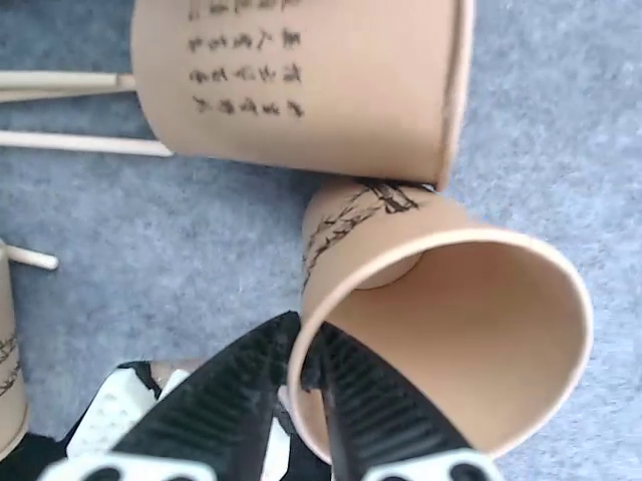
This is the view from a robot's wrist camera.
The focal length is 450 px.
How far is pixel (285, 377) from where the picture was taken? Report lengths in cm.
It's about 11.5 centimetres away.
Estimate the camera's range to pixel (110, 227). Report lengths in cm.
Estimated at 19.4 centimetres.
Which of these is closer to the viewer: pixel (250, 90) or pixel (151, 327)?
Pixel (250, 90), it seems.
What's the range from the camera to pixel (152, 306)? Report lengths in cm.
That's 20.8 centimetres.
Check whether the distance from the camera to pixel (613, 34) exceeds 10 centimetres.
Yes.
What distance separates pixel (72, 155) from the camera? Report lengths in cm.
It's roughly 18.2 centimetres from the lens.
